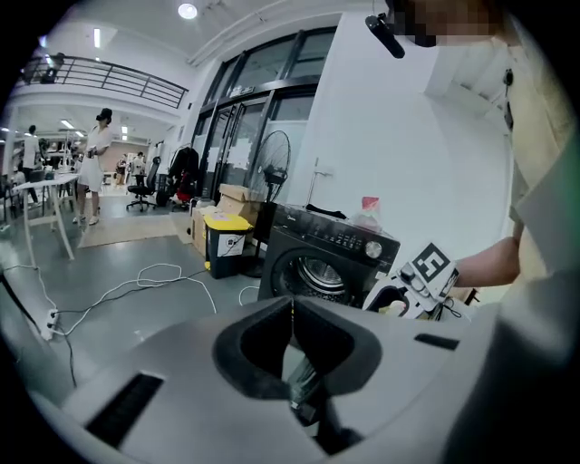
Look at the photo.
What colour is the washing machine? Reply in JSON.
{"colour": "black"}
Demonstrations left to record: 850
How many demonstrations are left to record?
There are 850 demonstrations left to record.
Give me the range from the camera to point (259,129). Reply in plain English.
It's roughly 1.90 m from the lens.
So how far is point (191,217) from the yellow-lidded bin at (227,240)? Reply in plain English.
0.97 m
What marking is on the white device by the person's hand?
It has a square black-and-white marker pattern.
Find the depth of point (398,277). Reply in plain English.
I'd estimate 0.23 m.
The yellow-lidded bin at (227,240) and the machine at (326,258): which is further from the camera? Reply in plain English.
The yellow-lidded bin is farther.
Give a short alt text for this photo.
A wide-angle gripper view of a bright workspace with a front-loading washing machine and people in the background.
